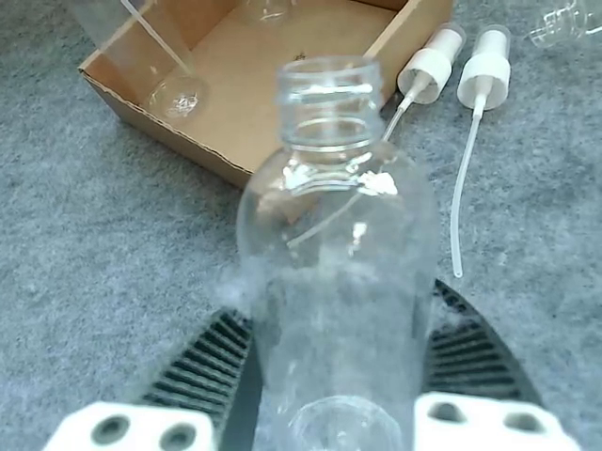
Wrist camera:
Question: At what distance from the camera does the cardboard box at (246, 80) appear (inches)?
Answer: 10.4

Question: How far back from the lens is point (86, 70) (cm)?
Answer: 24.3

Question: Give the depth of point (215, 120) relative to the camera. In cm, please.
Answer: 25.4

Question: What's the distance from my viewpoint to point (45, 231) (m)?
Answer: 0.247

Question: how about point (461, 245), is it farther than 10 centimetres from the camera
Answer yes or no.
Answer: yes

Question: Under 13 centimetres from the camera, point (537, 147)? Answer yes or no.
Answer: no

